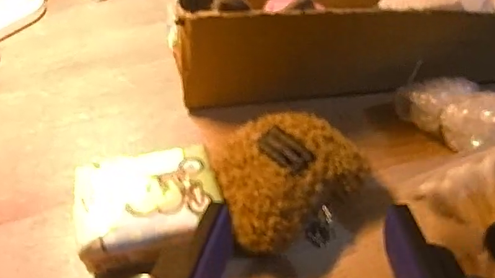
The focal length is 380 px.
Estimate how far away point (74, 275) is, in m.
0.134
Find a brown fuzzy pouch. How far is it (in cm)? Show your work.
Location: (284, 167)
Endpoints: (275, 113), (315, 244)
Apparent span = sqrt((315 - 275)**2 + (244 - 113)**2) = 137 px
Physical span ~ 6.3 cm
Distance from the camera = focal length * physical span / apparent span = 380 * 6.3 / 137 = 17.5 cm
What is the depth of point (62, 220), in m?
0.151
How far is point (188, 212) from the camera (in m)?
0.141
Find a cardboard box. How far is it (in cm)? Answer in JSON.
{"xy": [232, 58], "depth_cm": 19.3}
